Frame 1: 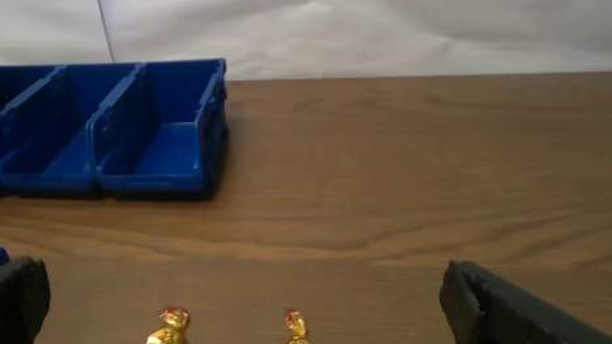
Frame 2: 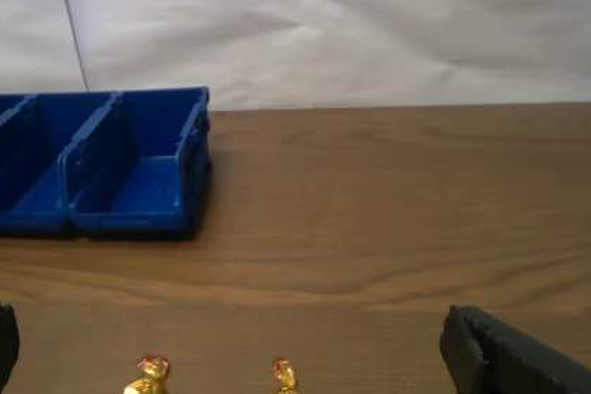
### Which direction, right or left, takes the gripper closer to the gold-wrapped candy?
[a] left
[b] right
a

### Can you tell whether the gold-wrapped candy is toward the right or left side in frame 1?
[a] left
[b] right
a

